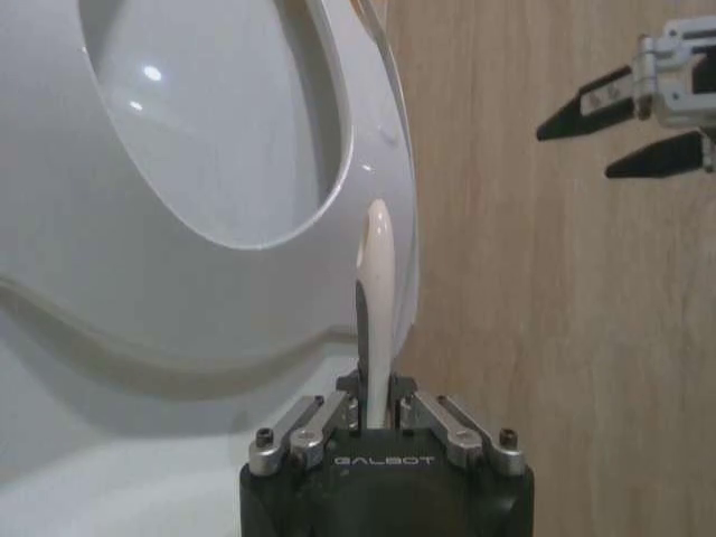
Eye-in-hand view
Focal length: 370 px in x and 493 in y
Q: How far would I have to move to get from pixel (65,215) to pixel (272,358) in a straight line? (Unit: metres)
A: 0.156 m
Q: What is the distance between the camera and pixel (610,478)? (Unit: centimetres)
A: 47.3 cm
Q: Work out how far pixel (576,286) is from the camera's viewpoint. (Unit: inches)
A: 20.7 in
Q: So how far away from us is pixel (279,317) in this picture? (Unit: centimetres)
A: 29.0 cm
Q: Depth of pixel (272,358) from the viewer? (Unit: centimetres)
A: 30.2 cm
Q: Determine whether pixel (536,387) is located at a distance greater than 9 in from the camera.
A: yes
